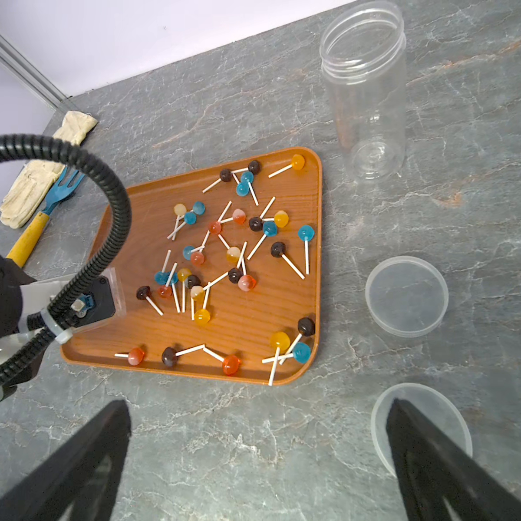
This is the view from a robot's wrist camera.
Determine if the tray @ <314, 203> is positioned left of the end effector. Return JSON. Answer: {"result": false}
Need depth of the tray @ <314, 203> from the camera. (in inches) Return JSON. Answer: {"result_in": 11.4}
